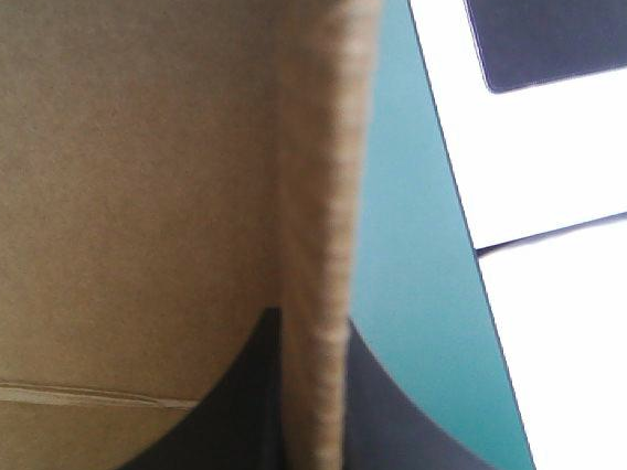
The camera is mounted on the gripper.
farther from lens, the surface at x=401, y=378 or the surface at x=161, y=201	The surface at x=401, y=378.
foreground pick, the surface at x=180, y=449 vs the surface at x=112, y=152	The surface at x=180, y=449.
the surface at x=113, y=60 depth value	5.9 inches.
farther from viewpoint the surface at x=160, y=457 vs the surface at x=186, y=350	The surface at x=186, y=350.
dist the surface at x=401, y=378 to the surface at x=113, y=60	9.6 inches.
